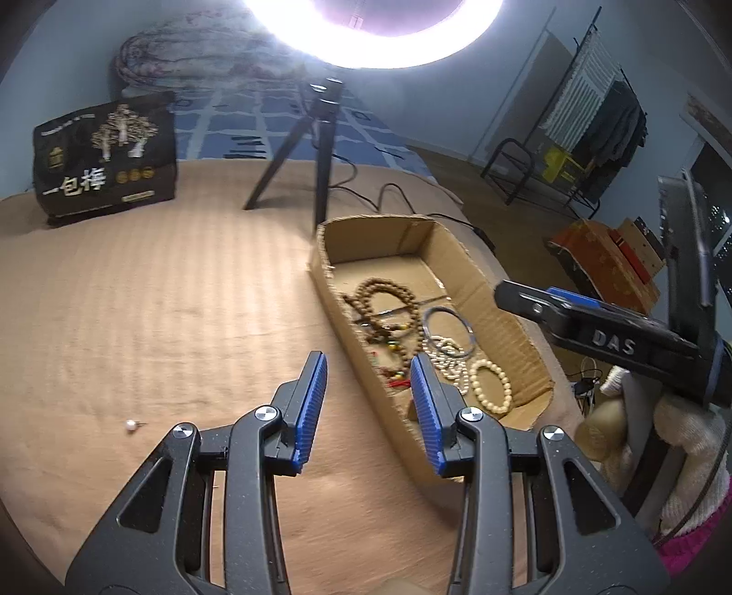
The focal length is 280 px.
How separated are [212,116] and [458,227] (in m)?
0.644

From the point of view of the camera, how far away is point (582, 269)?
4.068 feet

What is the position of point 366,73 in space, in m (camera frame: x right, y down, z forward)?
(-0.001, -1.195, 1.230)

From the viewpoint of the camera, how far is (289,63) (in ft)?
2.347

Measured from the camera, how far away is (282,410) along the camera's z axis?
0.080 meters

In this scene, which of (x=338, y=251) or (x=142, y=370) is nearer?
(x=142, y=370)

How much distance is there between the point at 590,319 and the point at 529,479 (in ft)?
0.246

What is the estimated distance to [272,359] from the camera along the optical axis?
9.18 inches

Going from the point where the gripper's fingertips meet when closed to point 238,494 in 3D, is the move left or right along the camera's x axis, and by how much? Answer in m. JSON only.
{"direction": "left", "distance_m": 0.029}

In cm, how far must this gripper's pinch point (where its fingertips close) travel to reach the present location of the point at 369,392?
11.2

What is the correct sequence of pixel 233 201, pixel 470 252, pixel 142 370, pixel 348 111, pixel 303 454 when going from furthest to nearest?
pixel 348 111 → pixel 470 252 → pixel 233 201 → pixel 142 370 → pixel 303 454

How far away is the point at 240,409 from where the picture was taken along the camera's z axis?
19.6cm

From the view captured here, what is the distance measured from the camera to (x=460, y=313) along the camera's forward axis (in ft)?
1.095

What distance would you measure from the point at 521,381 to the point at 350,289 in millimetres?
219

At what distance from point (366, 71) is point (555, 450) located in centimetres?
170.8

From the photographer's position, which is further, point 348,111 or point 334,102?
point 348,111

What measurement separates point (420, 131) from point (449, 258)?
1.658m

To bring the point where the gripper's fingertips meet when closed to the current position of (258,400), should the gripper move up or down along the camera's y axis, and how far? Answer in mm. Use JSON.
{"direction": "down", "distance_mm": 57}

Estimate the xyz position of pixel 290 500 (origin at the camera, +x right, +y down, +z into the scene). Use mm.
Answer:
(-58, 160, 162)

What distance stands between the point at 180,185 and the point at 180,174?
3.1cm

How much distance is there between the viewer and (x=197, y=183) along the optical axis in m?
0.344

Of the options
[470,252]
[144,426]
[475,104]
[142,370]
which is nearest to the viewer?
[144,426]

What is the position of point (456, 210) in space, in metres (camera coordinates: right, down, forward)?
(0.182, -0.157, 0.537)

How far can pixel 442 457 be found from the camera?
0.065 meters

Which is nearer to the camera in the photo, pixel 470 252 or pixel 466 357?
pixel 466 357

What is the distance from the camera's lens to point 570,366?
84.8 cm

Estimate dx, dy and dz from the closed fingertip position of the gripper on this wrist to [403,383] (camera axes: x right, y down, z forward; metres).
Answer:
(0.034, 0.054, 0.119)
